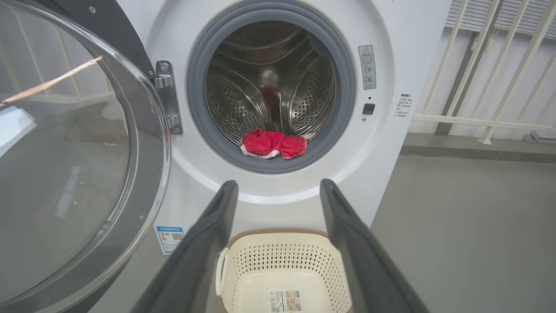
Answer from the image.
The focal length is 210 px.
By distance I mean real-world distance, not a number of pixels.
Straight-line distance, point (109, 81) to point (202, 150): 235 mm.
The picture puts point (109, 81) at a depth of 261 mm.
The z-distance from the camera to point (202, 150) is 481 mm.
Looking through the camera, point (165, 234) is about 581 mm away.
